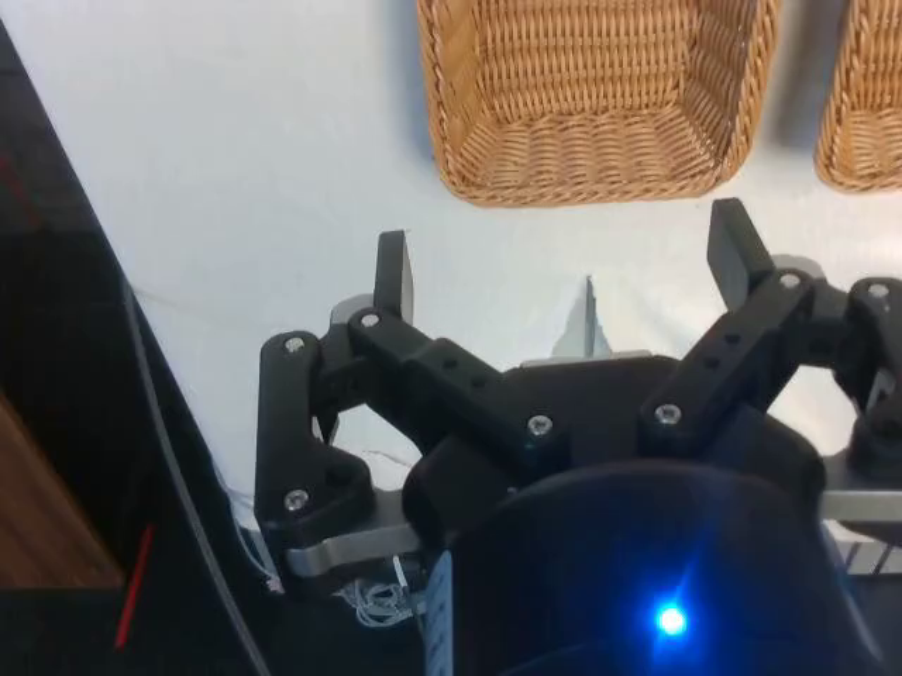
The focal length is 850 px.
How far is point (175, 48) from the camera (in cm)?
56.2
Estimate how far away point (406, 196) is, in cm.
64.4
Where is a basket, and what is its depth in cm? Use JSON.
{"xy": [592, 99], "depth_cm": 57.0}
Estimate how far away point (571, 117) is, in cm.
57.9
